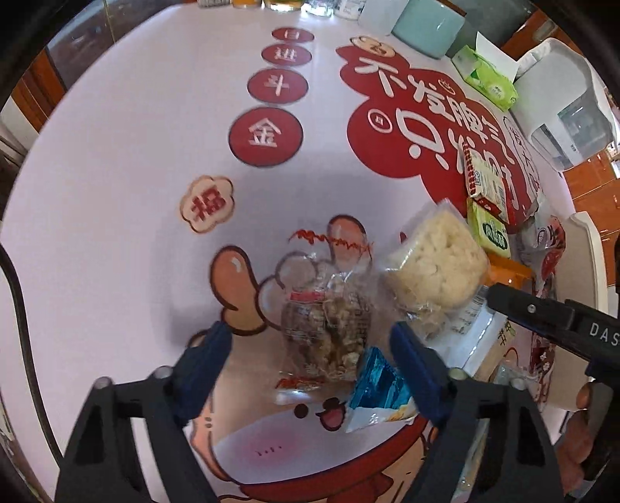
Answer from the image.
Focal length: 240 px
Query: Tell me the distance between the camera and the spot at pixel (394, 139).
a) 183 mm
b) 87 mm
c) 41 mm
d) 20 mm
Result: a
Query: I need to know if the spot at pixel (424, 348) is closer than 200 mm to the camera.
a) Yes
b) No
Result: a
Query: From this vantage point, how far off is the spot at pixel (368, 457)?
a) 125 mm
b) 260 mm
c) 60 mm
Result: a
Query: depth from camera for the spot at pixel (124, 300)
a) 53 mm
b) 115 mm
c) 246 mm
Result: b
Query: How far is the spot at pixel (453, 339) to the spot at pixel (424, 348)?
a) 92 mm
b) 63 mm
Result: b
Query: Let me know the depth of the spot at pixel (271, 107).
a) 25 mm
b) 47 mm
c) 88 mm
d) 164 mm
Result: d
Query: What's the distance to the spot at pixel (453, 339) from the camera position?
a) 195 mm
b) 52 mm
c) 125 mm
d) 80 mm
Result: c
